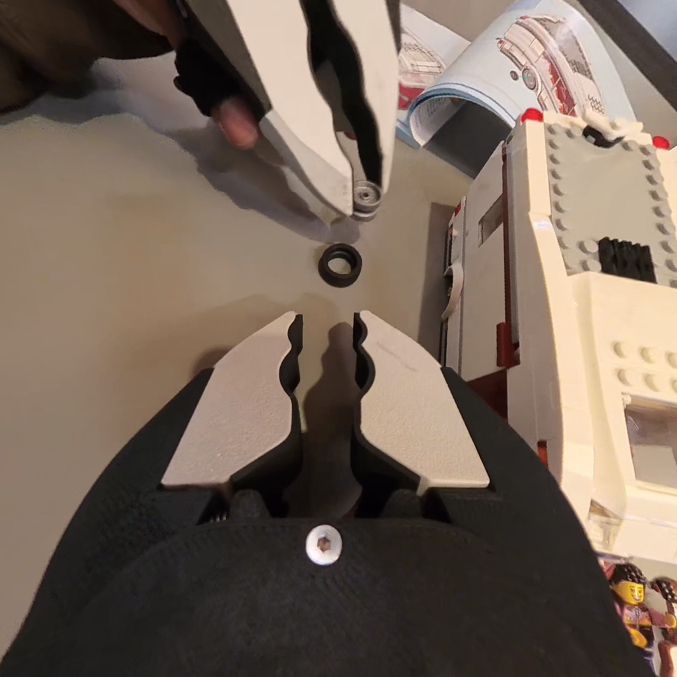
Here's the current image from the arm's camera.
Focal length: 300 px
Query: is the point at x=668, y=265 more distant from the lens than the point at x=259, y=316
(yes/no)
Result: No
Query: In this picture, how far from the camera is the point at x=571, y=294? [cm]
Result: 9.6
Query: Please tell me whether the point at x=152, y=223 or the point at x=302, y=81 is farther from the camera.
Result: point at x=152, y=223
